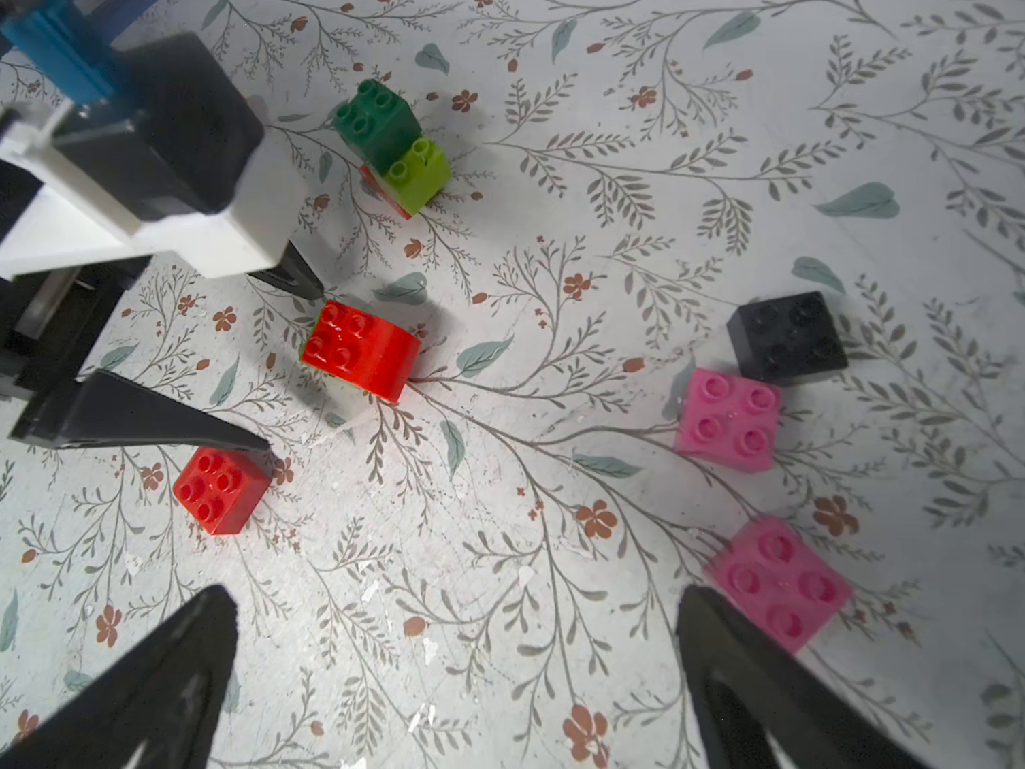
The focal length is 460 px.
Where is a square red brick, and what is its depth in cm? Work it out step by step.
Pixel: (218, 491)
Edge pixels: (186, 466), (254, 509)
Apparent size = √((254 − 186)² + (509 − 466)²) = 80 px
True size ≈ 4.2 cm
Depth = focal length × true size / apparent size = 460 × 4.2 / 80 = 24.1 cm
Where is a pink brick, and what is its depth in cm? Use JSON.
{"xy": [776, 590], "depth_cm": 16.1}
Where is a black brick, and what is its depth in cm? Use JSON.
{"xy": [787, 338], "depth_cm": 18.6}
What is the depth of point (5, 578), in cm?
27.4
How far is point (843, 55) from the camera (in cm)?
23.5
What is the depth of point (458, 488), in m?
0.221
